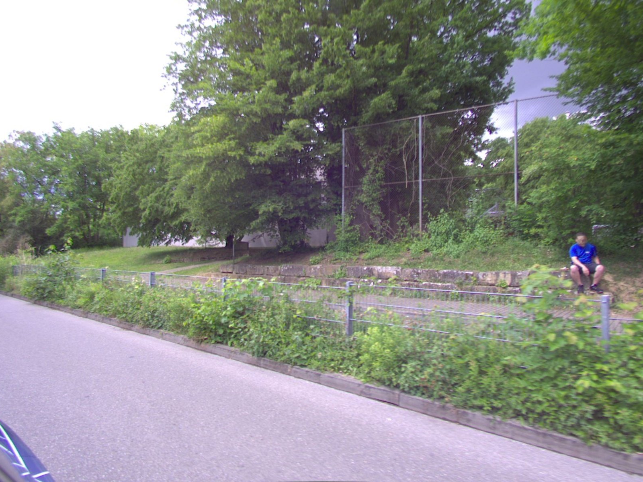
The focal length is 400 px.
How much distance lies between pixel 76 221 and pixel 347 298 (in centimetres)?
4204

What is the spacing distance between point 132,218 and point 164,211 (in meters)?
8.04

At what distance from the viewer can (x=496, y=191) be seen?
60.8m

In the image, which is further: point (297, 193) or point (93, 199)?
point (93, 199)

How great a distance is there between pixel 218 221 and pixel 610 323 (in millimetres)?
12636

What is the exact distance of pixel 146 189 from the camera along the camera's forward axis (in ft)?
86.5

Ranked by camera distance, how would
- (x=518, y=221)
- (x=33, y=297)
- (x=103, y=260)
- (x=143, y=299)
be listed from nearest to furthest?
(x=143, y=299) → (x=518, y=221) → (x=33, y=297) → (x=103, y=260)

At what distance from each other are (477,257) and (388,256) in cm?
281

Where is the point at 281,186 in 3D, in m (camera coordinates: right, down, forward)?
(-1.46, -1.96, 14.71)

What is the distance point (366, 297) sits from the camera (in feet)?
37.6

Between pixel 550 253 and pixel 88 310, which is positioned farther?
pixel 550 253

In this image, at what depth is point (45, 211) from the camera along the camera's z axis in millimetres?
48417

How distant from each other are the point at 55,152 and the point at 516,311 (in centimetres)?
5407

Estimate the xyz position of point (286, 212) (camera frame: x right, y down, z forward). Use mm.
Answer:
(-1298, -1046, 15001)

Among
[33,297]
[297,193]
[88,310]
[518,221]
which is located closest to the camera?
[88,310]

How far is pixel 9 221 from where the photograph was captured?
162 feet

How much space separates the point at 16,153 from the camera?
4908 centimetres

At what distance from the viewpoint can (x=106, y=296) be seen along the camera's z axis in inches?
359

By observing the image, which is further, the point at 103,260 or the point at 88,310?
the point at 103,260

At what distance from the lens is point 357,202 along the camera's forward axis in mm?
15749

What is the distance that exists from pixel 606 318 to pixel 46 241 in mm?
59147

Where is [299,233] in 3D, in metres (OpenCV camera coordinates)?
(-0.84, -0.27, 15.26)

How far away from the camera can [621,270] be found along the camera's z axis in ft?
28.9
